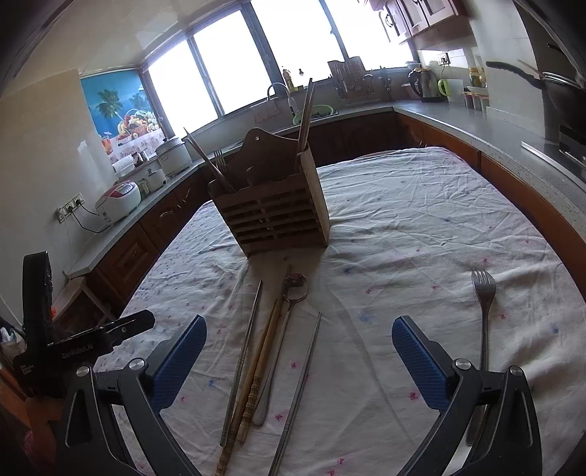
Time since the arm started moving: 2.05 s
**Question:** Can you see whether the spot at <289, 311> or the slatted wooden utensil holder at <273, 216> is farther from the camera?
**Answer:** the slatted wooden utensil holder

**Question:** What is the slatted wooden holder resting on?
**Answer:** It is resting on the table covered with a white flowered cloth.

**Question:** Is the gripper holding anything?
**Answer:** No, the gripper's black fingers are open with nothing held between them.

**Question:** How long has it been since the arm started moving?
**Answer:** It has been 2.05 s since the arm started moving.

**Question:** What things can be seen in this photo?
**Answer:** A cloth-covered table, a slatted wooden holder, a fork, several long thin utensils, kitchen counters, cabinets, windows, a kettle and a pan are in view.

